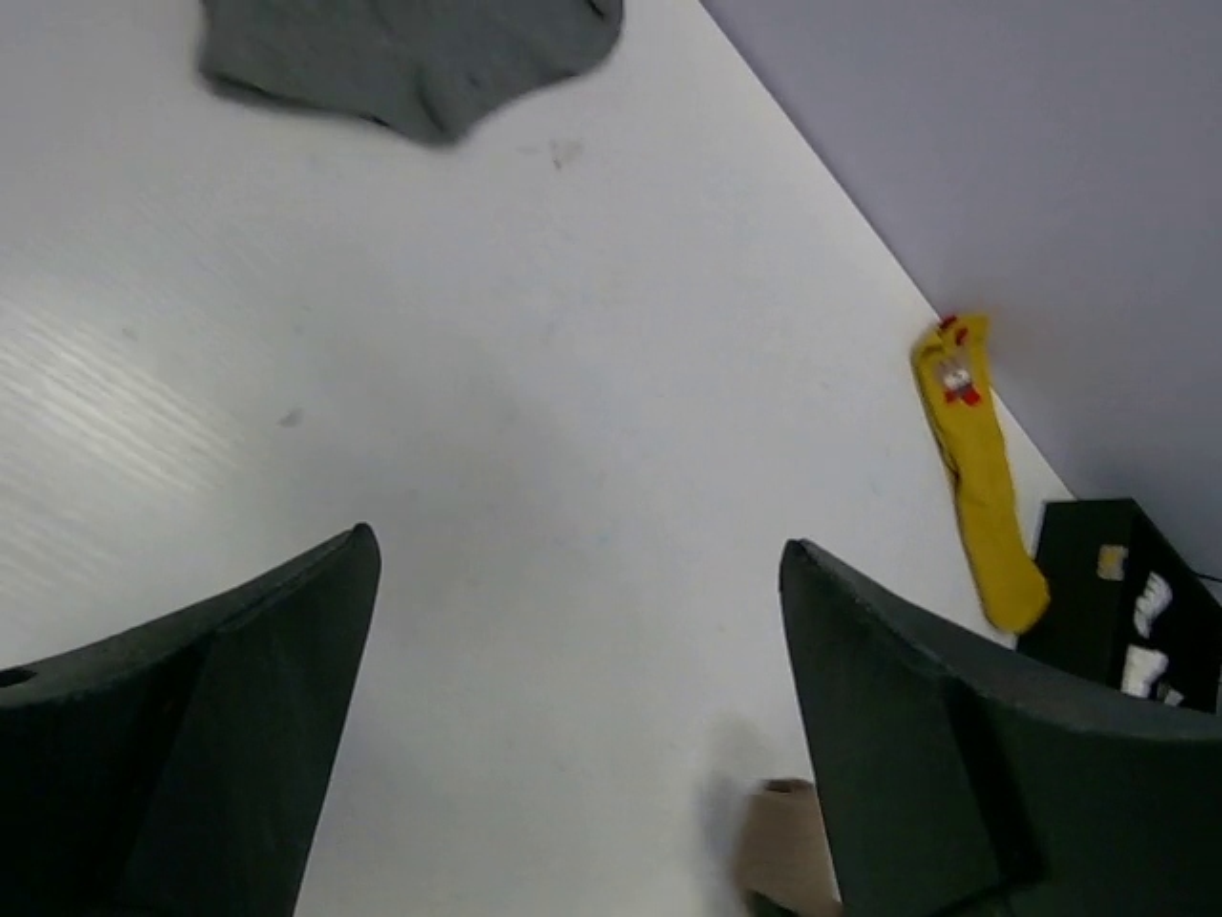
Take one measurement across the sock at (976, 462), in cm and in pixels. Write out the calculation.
True size ≈ 27.4 cm
Edge pixels: (944, 321), (1016, 634)
Size in pixels = √((1016 - 944)² + (634 - 321)²) = 321 px
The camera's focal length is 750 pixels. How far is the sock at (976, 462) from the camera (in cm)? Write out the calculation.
Depth = focal length × true size / size in pixels = 750 × 27.4 / 321 = 64.0 cm
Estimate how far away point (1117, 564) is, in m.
0.620
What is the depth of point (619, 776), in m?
0.414
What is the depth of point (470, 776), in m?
0.366
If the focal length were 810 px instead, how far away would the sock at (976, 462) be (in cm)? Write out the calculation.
Depth = focal length × true size / size in pixels = 810 × 27.4 / 321 = 69.1 cm
